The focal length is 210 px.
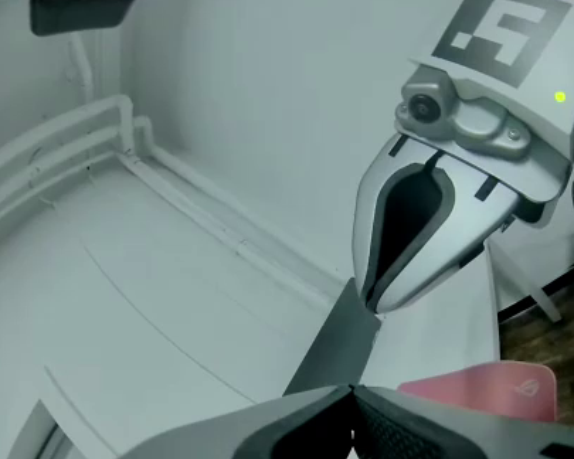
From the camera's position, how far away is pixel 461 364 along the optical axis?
0.306m

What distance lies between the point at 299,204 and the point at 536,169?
3.960 ft

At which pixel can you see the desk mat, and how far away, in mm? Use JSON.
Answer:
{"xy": [499, 393], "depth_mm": 168}

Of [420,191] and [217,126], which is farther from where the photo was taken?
[217,126]

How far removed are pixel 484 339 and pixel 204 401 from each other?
94.7cm

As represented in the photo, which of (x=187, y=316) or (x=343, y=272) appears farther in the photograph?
(x=343, y=272)

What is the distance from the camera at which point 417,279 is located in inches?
3.81

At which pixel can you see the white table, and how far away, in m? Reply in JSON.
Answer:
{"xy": [166, 298], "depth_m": 0.935}

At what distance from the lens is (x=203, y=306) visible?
945mm

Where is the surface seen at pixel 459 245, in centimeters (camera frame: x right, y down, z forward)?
(8.5, 0.4, 8.5)

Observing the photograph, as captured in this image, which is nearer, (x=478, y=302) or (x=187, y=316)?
(x=478, y=302)

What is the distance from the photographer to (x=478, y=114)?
8.0 centimetres

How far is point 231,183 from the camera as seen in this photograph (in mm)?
1541

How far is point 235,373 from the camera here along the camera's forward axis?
0.762m

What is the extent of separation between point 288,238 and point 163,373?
0.899 metres

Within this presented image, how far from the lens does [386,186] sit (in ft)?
0.420

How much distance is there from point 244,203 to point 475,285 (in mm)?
1291

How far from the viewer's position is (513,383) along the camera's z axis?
0.523ft

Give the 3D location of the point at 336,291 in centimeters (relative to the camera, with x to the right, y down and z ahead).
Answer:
(26.3, 33.4, 111.0)
